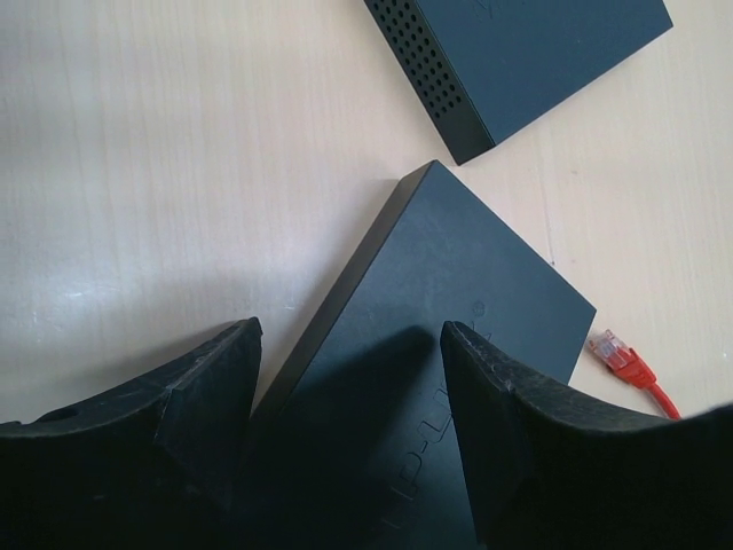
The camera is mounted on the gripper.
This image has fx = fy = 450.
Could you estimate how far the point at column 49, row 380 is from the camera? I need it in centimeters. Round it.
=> 13cm, roughly.
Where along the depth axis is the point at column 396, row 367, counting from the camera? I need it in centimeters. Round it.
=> It's about 15cm away.
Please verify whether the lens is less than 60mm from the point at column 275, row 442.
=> no
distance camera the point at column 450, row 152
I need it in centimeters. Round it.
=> Roughly 20cm from the viewpoint.
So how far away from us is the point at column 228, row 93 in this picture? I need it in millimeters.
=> The point at column 228, row 93 sits about 157mm away.
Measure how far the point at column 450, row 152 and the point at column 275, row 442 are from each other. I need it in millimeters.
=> That's roughly 138mm.
